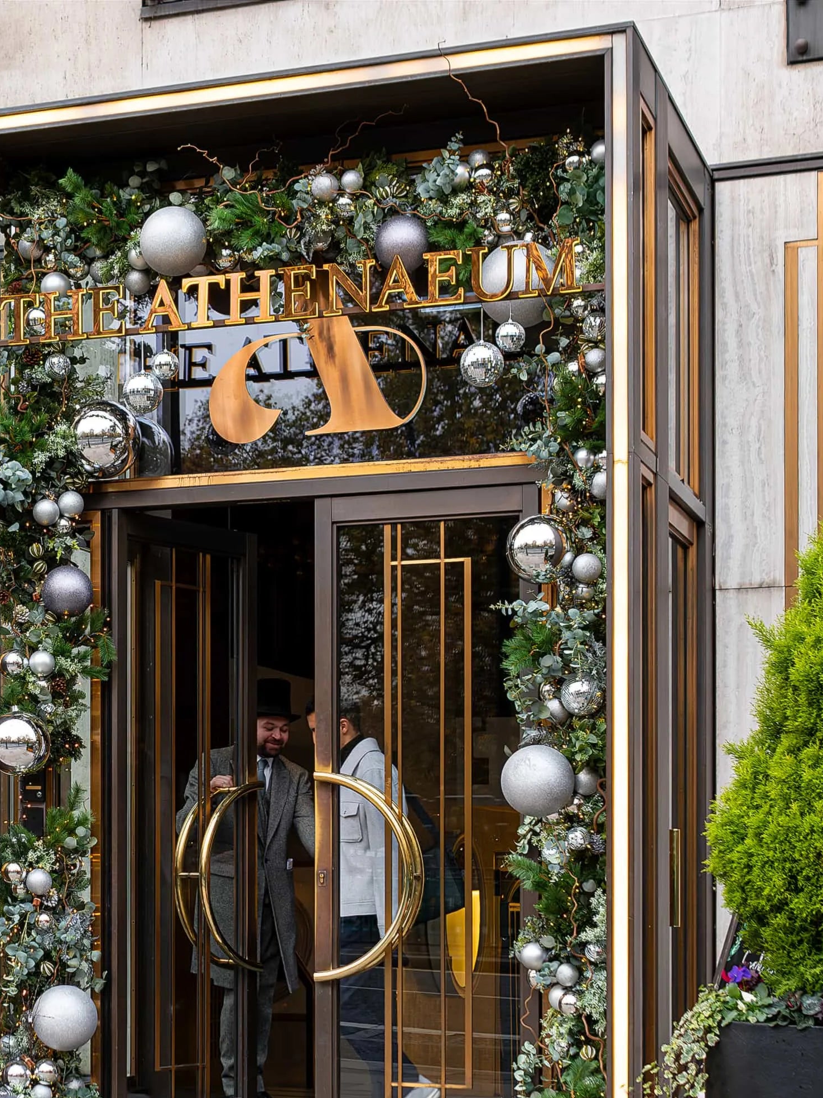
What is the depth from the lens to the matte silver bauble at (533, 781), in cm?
553.5
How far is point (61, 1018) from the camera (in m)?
6.10
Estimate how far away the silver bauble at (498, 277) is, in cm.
588.7
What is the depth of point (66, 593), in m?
6.38
